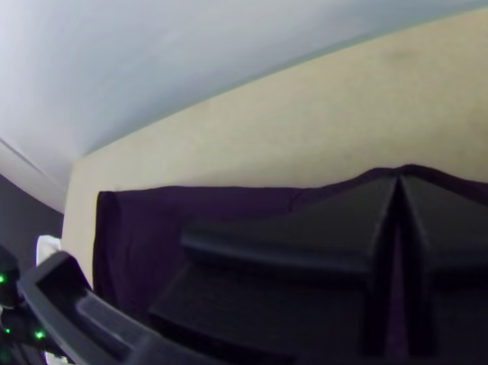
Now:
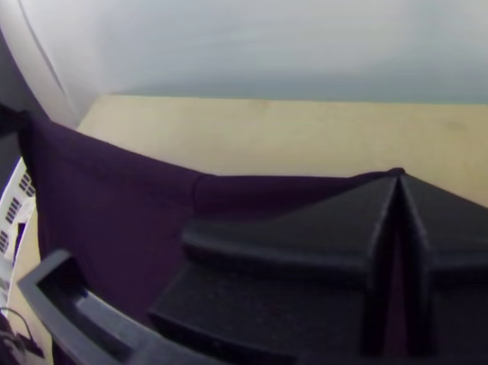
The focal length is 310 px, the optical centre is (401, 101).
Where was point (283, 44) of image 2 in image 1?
[198, 37]
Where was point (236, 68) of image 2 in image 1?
[169, 81]
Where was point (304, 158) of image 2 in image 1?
[252, 149]
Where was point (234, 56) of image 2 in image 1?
[161, 69]
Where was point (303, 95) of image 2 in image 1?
[242, 80]
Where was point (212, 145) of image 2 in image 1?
[170, 169]
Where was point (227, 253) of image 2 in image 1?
on the gripper
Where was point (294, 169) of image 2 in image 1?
[246, 165]
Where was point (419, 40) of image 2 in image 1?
out of view
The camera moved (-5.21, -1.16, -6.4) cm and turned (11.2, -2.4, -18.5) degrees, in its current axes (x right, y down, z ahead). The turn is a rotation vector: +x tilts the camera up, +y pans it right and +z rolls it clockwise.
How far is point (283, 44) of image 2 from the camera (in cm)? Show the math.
Same point in image 1: (198, 37)
Lens distortion: too large to triangulate
Depth by eye ≈ 45.4 cm
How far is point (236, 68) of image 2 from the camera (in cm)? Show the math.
Same point in image 1: (169, 81)
Lens distortion: too large to triangulate
Depth by eye ≈ 48.8 cm
